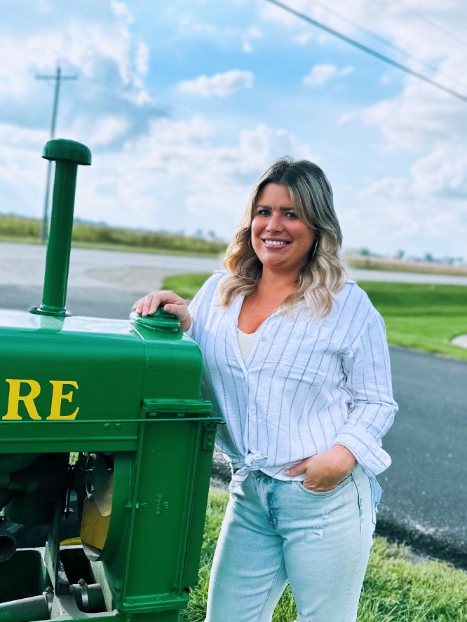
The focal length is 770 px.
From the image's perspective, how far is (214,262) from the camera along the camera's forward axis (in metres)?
35.4

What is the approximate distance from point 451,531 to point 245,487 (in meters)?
2.87

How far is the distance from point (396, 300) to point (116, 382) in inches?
1032

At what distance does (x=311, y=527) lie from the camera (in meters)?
1.97

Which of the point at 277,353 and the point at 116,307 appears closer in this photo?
the point at 277,353

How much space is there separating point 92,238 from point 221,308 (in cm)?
4175

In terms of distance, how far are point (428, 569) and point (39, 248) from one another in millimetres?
29268

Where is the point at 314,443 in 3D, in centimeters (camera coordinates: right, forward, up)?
(21, 196, -34)

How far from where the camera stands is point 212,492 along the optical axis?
14.8 feet

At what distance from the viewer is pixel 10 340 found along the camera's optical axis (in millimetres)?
1560

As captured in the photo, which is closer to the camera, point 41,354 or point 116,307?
point 41,354

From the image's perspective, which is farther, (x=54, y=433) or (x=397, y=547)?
(x=397, y=547)

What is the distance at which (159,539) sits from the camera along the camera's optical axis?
1737 millimetres

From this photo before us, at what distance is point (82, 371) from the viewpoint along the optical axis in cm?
160

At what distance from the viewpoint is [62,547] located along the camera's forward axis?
2.10 metres

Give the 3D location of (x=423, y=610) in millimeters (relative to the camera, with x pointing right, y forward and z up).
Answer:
(799, 3138, -1260)

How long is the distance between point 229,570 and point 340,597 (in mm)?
325

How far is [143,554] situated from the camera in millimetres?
1725

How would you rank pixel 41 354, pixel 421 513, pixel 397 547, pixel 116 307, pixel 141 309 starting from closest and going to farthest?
pixel 41 354 → pixel 141 309 → pixel 397 547 → pixel 421 513 → pixel 116 307

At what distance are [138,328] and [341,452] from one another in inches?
23.4

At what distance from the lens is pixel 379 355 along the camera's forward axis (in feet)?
6.62

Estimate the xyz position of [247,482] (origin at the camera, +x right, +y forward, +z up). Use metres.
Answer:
(0.04, 2.08, -0.47)

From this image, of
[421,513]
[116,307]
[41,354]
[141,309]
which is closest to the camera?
[41,354]
